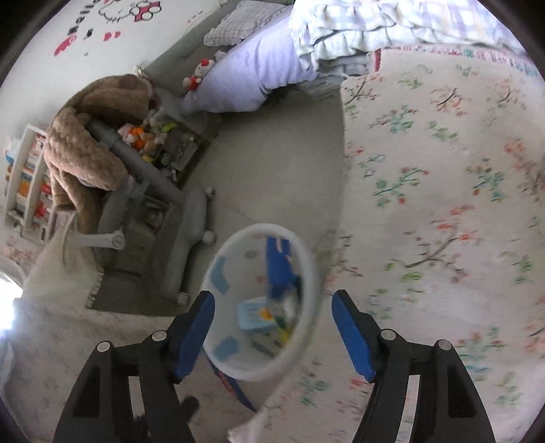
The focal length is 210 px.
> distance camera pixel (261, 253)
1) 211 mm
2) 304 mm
2)
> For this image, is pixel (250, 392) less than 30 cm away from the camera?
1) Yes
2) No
2)
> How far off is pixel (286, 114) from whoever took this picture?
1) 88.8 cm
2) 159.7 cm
1)
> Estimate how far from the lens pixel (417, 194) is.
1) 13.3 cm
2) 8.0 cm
1)
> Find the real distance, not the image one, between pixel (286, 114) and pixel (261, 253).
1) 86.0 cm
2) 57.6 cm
1)
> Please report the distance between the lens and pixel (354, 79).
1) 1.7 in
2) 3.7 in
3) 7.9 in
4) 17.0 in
3)
